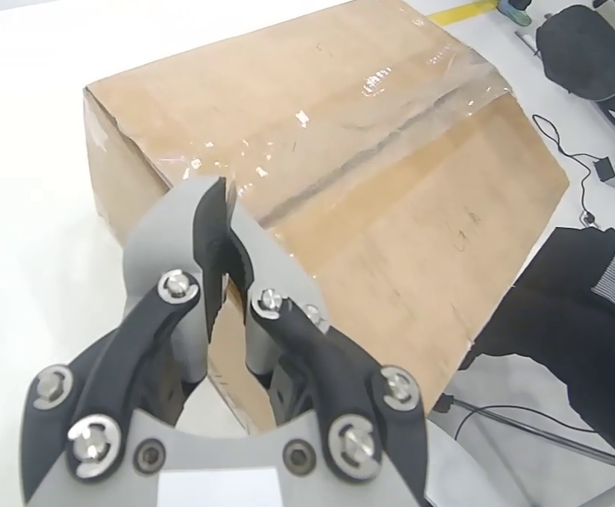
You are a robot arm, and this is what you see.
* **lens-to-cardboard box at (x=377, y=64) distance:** 260 mm
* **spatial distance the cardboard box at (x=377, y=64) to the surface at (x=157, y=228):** 229 mm
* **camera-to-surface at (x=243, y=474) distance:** 59 mm
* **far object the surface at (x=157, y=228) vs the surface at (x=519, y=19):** the surface at (x=519, y=19)
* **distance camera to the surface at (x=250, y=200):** 169 mm
